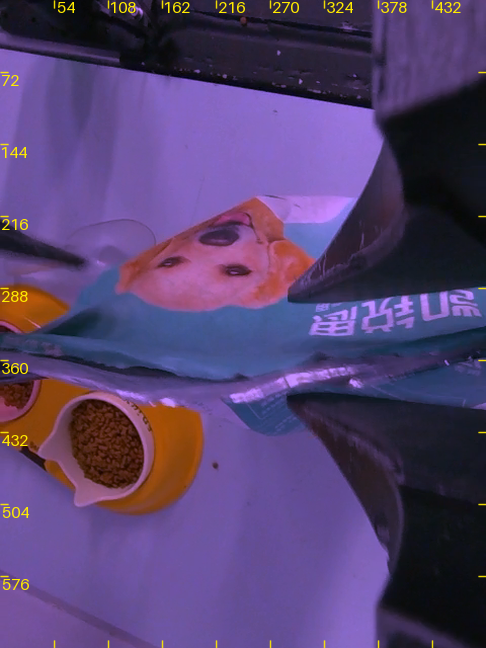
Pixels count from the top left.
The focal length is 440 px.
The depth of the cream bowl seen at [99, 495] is 50.0 centimetres.
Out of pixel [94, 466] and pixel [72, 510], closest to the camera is pixel [94, 466].
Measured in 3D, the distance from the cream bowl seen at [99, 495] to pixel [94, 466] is 3.5 centimetres.
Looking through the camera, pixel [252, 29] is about 46.9 centimetres away.
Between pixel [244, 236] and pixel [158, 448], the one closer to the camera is pixel [244, 236].
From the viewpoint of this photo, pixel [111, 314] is 20.9 centimetres away.
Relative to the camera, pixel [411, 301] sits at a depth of 17.0 centimetres.
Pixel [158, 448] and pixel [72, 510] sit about 20.0 centimetres from each other.
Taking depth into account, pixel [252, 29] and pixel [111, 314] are 40.7 centimetres apart.
